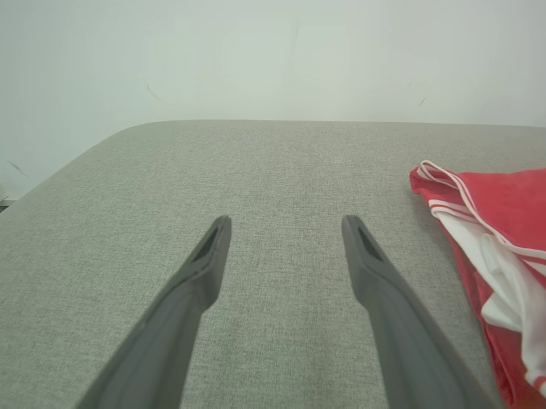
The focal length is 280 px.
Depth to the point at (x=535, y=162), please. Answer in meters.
I'd estimate 0.309 m.
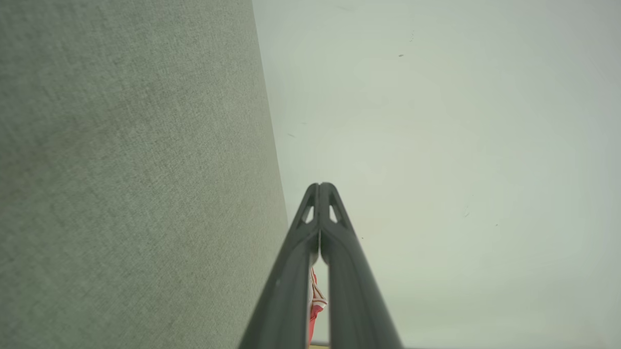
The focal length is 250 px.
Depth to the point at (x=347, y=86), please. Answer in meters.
I'd estimate 0.530 m.
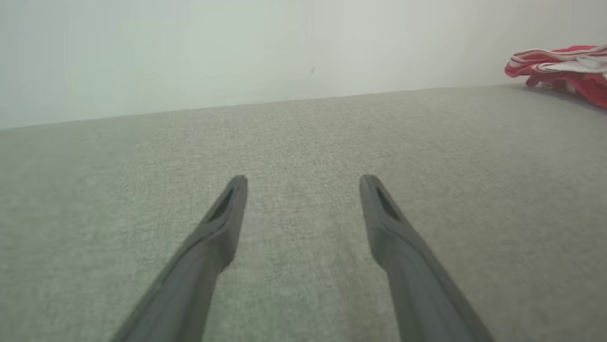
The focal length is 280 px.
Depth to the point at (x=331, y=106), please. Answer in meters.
I'd estimate 0.286 m.
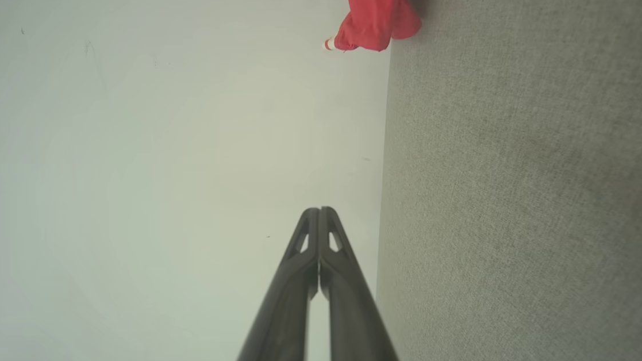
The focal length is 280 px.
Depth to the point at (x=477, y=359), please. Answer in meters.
I'd estimate 0.193 m.
